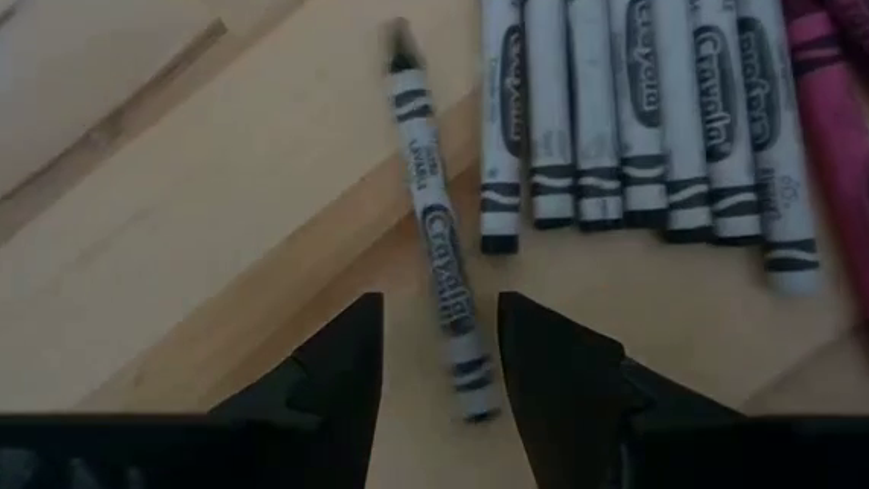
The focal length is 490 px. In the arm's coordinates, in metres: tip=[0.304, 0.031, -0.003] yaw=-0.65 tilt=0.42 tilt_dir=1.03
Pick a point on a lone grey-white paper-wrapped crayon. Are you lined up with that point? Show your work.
Lone grey-white paper-wrapped crayon: at (434, 217)
Where the gripper would land: (450, 319)
Offset right in the image ≈ -0.003 m
Offset up in the image ≈ 0.023 m
Image right, in the arm's axes = (cos(yaw), sin(yaw)) = (cos(-0.65), sin(-0.65)) = (0.796, -0.605)
Image up, in the arm's axes = (-sin(yaw), cos(yaw)) = (0.605, 0.796)
Move = offset right × image right + offset up × image up = -0.003 × (0.796, -0.605) + 0.023 × (0.605, 0.796) = (0.012, 0.020) m
Goal = tip + move = (0.304, 0.031) + (0.012, 0.020) = (0.316, 0.051) m
Length of the move = √(0.012² + 0.020²) = 0.023 m
Lined up (within 0.02 m)? 0.023 ≥ 0.02, so no
